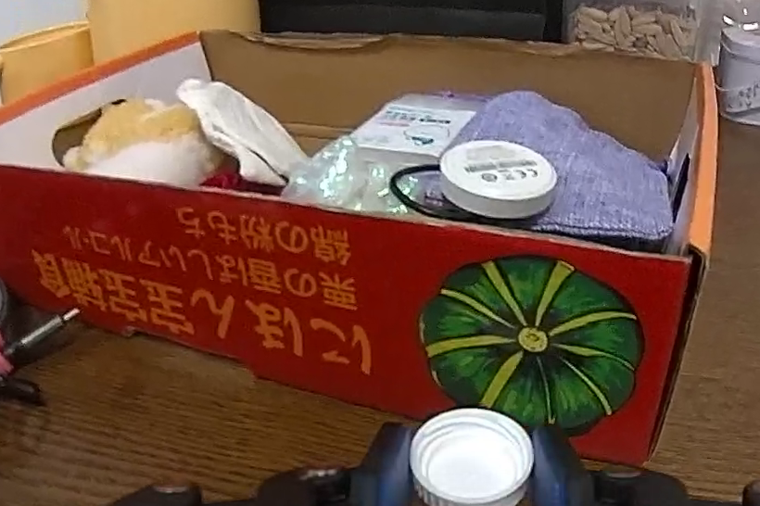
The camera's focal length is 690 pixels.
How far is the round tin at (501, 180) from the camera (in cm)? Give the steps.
Physical size ≈ 3.9 cm
Edge pixels: (440, 176), (556, 185)
Apparent size = sqrt((556 - 440)^2 + (185 - 176)^2) = 116 px
Depth = focal length * physical size / apparent size = 690 * 3.9 / 116 = 23.2 cm
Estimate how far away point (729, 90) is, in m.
0.481
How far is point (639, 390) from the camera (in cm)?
17.4
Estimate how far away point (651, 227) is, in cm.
23.2
